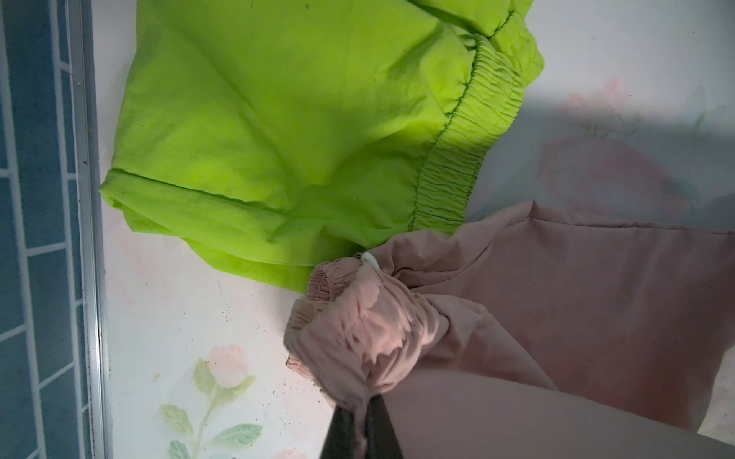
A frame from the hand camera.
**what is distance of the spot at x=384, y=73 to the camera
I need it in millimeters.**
174mm.

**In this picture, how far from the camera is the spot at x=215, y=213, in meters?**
0.178m.

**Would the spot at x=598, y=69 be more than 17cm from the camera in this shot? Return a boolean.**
True

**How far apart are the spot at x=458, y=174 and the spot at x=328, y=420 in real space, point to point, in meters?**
0.270m.

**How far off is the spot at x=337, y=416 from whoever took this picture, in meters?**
0.078m.

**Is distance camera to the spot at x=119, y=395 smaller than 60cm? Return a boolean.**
True

